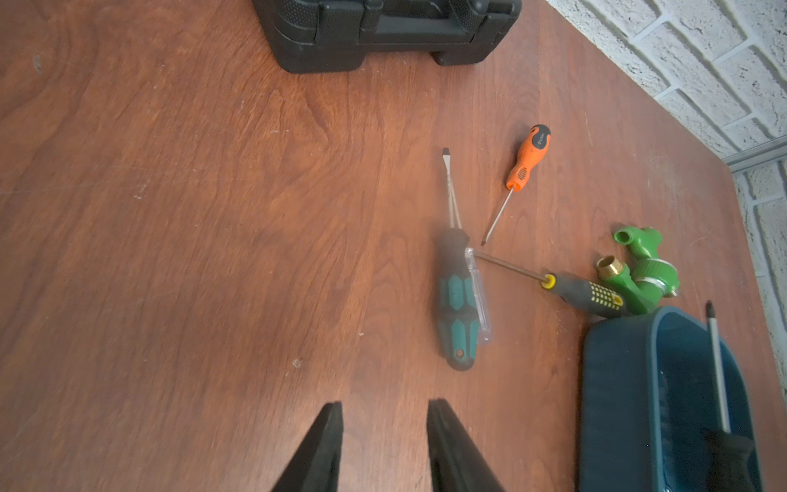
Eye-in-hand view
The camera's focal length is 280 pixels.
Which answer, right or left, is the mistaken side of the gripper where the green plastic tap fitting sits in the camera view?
left

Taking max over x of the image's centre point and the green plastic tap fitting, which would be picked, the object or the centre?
the object

